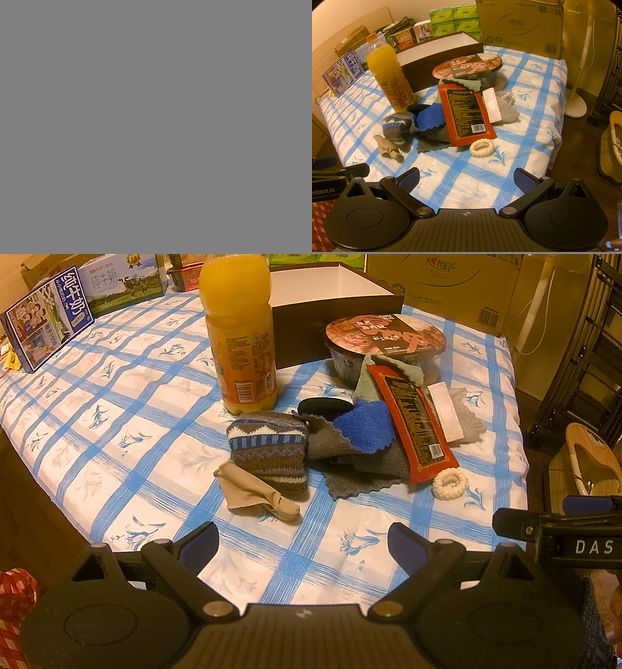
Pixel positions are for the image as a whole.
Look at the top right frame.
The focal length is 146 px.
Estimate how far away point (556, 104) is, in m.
0.365
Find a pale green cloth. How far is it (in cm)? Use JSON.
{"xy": [467, 83], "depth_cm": 35.6}
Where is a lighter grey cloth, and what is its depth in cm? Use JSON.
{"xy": [507, 112], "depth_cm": 34.0}
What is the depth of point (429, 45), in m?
0.571
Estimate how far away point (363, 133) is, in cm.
41.4
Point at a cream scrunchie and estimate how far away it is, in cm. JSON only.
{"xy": [482, 148], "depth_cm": 32.0}
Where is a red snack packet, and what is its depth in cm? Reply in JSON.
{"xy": [467, 112], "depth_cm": 33.5}
